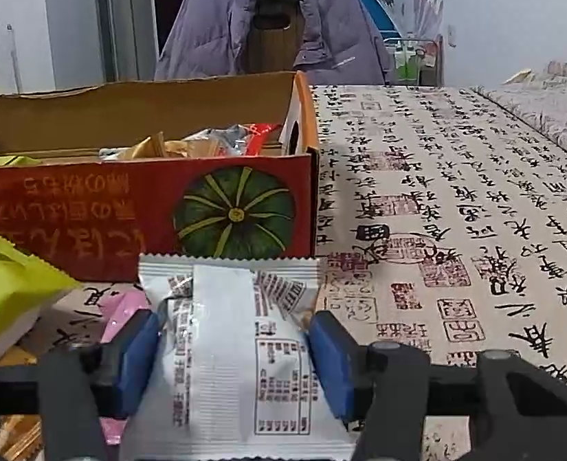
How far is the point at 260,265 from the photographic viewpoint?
152 mm

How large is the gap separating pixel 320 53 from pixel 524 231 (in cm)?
97.1

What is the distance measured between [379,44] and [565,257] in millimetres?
1051

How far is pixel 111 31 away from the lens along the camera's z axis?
11.398ft

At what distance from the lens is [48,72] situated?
255.2cm

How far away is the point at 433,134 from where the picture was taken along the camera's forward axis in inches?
19.51

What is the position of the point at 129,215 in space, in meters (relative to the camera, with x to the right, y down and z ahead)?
(-0.074, -0.007, 0.239)

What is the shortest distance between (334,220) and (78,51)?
3081 mm

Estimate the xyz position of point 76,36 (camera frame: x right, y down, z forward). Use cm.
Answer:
(-128.1, -121.5, 285.2)

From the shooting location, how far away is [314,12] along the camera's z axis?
114.3cm

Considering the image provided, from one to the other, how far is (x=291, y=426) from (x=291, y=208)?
0.138 m

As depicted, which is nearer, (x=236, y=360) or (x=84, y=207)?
(x=236, y=360)

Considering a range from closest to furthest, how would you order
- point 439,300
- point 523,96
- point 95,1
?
point 439,300, point 523,96, point 95,1

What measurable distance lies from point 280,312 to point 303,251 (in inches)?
4.47

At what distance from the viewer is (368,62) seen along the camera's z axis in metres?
1.184

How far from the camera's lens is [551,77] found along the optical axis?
28.69 inches

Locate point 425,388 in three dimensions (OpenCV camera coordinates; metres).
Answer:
(0.024, 0.026, 0.079)

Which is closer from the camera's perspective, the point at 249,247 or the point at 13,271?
the point at 13,271

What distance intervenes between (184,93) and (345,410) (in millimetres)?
379

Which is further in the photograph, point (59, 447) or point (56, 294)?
point (56, 294)

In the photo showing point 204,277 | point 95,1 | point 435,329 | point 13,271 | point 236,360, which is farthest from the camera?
point 95,1

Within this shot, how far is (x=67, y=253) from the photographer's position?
25.1 cm

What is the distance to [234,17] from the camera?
3.809ft
